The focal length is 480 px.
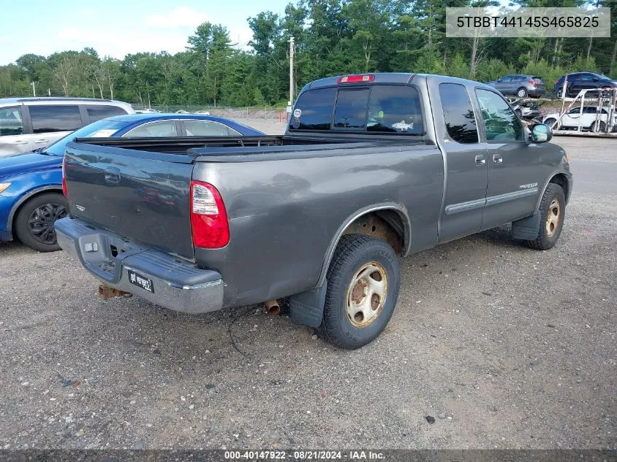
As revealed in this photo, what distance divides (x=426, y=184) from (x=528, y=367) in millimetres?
1495

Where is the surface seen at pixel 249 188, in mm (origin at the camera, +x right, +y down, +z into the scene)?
(-320, -231, 2631)

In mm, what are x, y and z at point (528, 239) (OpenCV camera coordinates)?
(2560, 94, 5638)

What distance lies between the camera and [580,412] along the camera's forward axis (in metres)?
2.85

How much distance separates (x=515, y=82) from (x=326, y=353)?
1282 inches

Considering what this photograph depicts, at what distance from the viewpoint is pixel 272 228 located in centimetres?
276

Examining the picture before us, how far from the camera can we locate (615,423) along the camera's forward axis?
2.75 metres

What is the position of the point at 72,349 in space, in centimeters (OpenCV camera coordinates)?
(-172, 87, 353)

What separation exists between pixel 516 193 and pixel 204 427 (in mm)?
3800

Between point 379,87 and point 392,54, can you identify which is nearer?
point 379,87

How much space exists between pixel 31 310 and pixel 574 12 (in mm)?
56727

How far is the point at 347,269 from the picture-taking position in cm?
325

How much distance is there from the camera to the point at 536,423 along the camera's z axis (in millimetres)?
2747

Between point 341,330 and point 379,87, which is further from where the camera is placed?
point 379,87

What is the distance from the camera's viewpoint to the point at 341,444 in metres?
2.58

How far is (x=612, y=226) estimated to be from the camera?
23.4 feet

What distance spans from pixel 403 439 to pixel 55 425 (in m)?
1.93

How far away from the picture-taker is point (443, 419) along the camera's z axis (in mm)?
2790

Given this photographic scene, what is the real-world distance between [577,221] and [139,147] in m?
6.48

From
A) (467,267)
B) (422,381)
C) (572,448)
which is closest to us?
(572,448)

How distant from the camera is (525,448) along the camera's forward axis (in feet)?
8.39

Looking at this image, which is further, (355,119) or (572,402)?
(355,119)

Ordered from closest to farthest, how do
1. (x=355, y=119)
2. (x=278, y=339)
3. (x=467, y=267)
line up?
(x=278, y=339)
(x=355, y=119)
(x=467, y=267)
